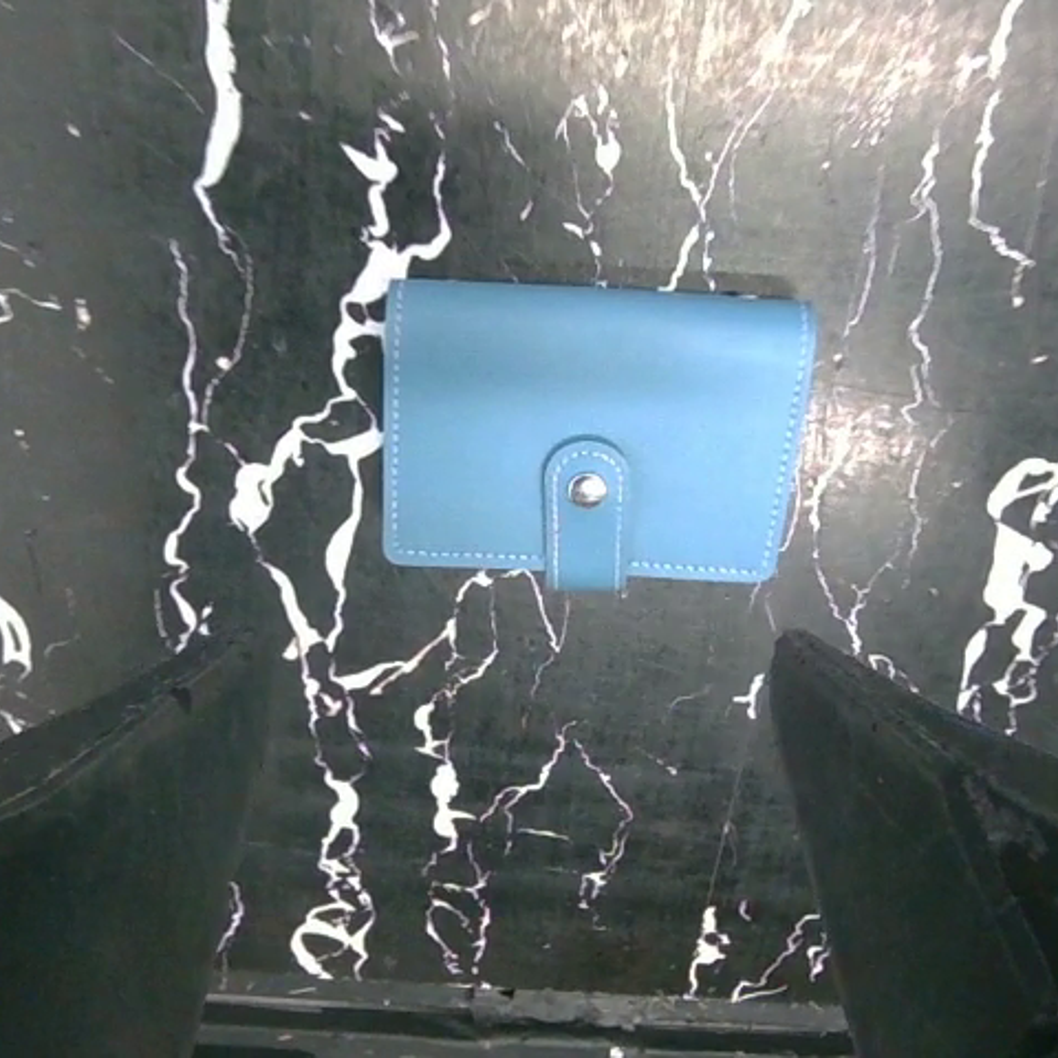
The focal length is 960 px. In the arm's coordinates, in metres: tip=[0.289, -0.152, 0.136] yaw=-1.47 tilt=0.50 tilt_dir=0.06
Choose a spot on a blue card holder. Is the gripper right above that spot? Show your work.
Blue card holder: pixel (598, 406)
Where the gripper would land: (512, 462)
Offset right in the image ~ 0.022 m
Offset up in the image ~ 0.014 m
Image right, in the arm's axes = (cos(yaw), sin(yaw)) = (cos(-1.47), sin(-1.47)) = (0.101, -0.995)
Image up, in the arm's axes = (-sin(yaw), cos(yaw)) = (0.995, 0.101)
Move = offset right * image right + offset up * image up = 0.022 * (0.101, -0.995) + 0.014 * (0.995, 0.101) = (0.016, -0.020) m
Target = tip + move = (0.289, -0.152) + (0.016, -0.020) = (0.305, -0.172) m
Length of the move = sqrt(0.016**2 + (-0.020)**2) = 0.026 m
Lined up (within 0.02 m)? 0.026 >= 0.02, so no
